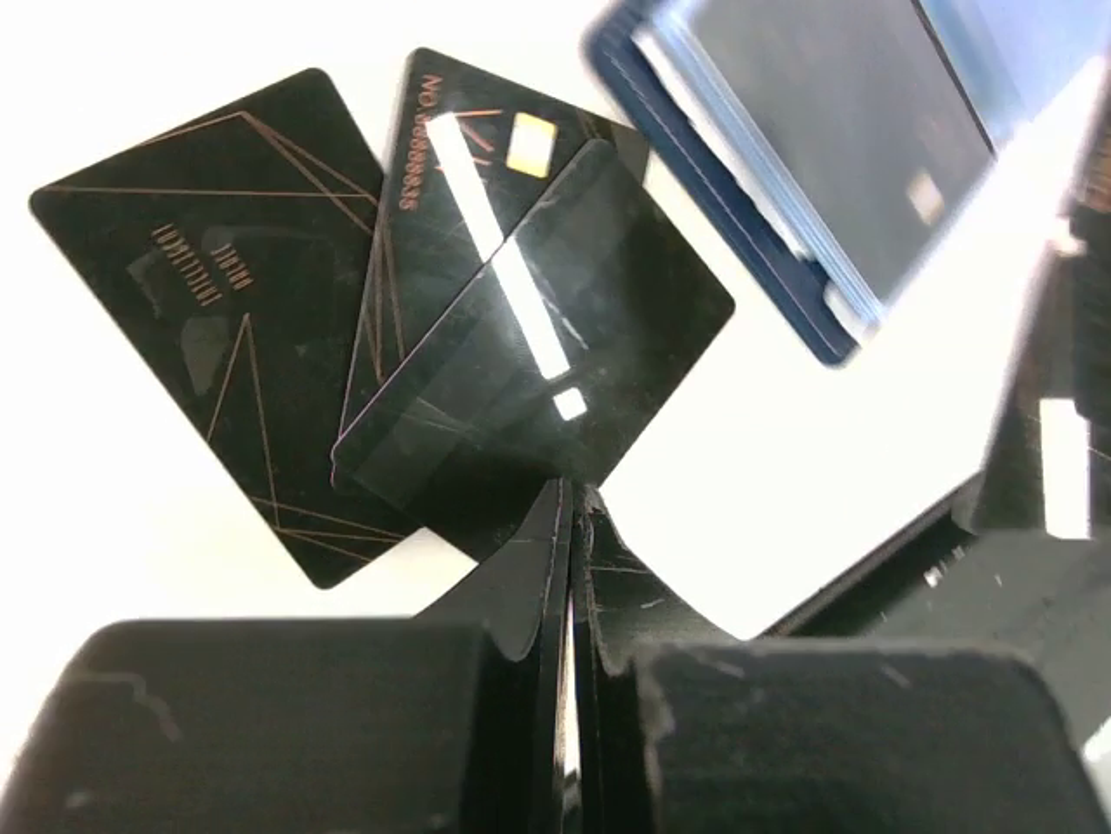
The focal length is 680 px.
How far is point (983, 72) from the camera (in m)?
0.170
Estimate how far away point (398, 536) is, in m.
0.139
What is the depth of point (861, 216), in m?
0.163
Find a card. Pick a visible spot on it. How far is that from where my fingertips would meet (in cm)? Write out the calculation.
Where the fingertips would meet: pixel (568, 505), depth ≈ 14.9 cm
Card: pixel (545, 369), depth ≈ 14.5 cm
Forward = object depth − fingertip depth = 14.5 − 14.9 = -0.4 cm
Right of the fingertips ≈ -0.5 cm
Down from the fingertips ≈ -3.0 cm
Total distance = √(forward² + right² + down²) = √((-0.4)² + (-0.5)² + (-3.0)²) = 3.1 cm
